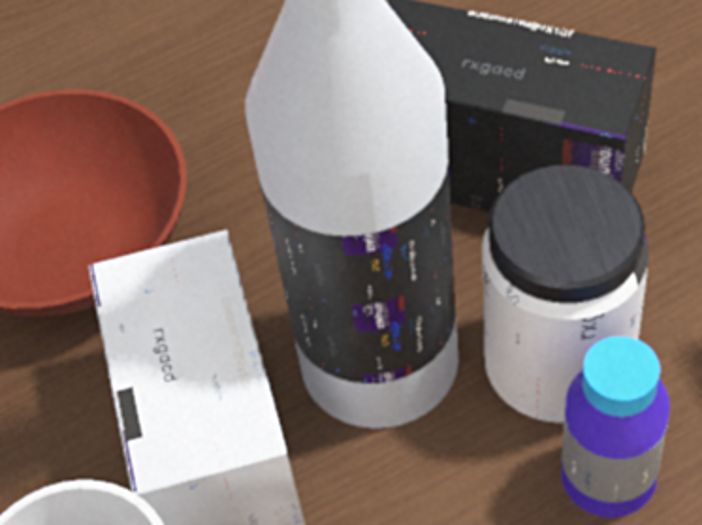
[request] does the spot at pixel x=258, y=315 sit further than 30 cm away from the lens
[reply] yes
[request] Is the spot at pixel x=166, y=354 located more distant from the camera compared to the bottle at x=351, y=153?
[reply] yes
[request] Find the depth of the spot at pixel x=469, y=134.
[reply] 70.6 cm
